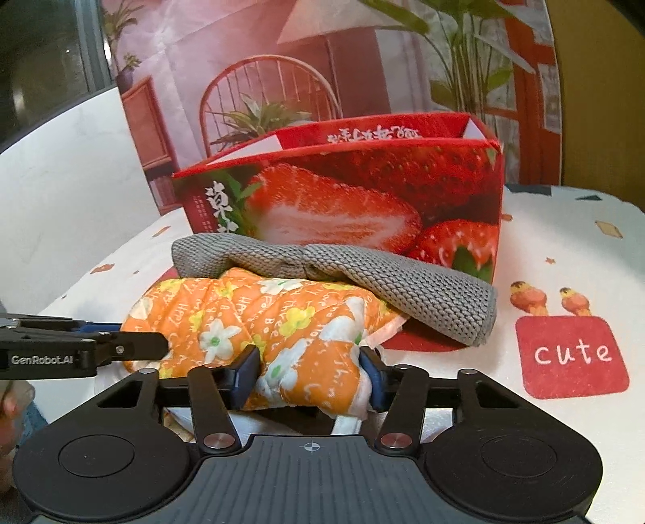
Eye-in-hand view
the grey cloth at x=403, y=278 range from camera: 0.186 m
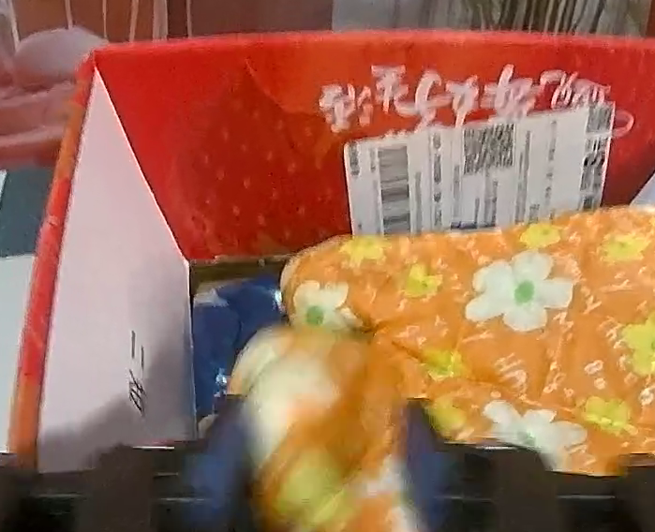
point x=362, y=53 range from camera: 0.271 m
